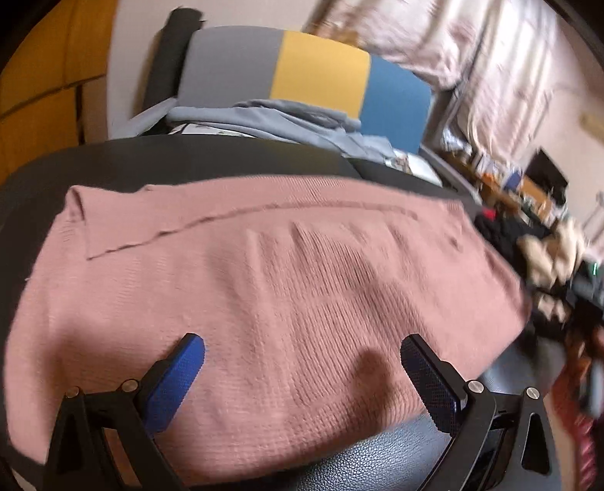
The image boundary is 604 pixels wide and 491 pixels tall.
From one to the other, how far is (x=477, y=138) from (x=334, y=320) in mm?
1714

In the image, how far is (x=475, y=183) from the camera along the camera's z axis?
1.10m

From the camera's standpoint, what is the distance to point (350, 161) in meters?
0.48

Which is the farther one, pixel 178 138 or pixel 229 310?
pixel 178 138

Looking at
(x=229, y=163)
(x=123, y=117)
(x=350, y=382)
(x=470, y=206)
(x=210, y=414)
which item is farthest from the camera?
(x=123, y=117)

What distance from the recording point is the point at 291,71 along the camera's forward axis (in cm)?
76.4

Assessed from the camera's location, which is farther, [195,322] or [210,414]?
[195,322]

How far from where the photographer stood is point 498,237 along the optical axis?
1.273 feet

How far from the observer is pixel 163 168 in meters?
0.30

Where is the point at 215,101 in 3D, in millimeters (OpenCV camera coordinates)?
(-342, -585, 781)

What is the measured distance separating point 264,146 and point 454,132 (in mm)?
1376

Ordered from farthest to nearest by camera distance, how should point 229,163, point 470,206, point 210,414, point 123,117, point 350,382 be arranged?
point 123,117 → point 470,206 → point 229,163 → point 350,382 → point 210,414

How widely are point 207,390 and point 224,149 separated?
0.38 m

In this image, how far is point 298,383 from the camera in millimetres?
99

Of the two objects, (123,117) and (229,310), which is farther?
(123,117)

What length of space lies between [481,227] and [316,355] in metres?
0.51

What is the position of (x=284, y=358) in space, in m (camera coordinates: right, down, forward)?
(-0.009, 0.055, 0.107)

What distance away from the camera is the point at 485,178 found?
1.10 m

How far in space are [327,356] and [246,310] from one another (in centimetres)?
5.0

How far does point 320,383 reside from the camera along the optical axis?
0.10 meters

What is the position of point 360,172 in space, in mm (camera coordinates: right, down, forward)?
(117, -148, 453)

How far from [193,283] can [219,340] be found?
0.04 meters

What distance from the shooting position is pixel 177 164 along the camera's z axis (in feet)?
1.02
